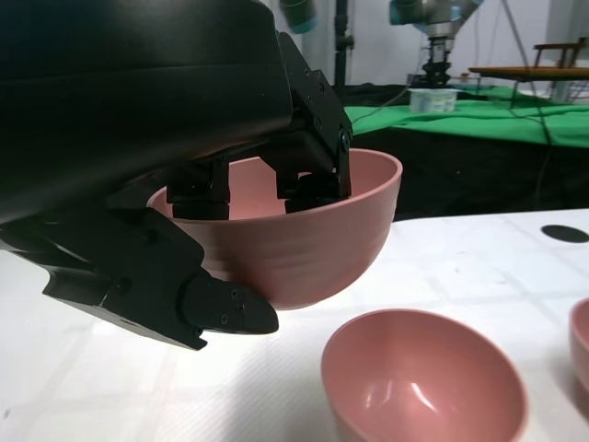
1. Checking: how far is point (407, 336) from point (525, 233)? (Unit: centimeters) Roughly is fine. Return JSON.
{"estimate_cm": 35}
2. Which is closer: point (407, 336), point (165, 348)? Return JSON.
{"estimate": "point (407, 336)"}
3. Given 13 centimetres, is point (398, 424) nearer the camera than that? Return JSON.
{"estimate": false}
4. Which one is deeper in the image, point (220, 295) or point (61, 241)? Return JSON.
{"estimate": "point (220, 295)"}
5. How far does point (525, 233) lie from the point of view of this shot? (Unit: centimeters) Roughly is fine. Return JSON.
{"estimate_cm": 52}
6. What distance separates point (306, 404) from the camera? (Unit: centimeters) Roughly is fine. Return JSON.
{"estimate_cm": 27}
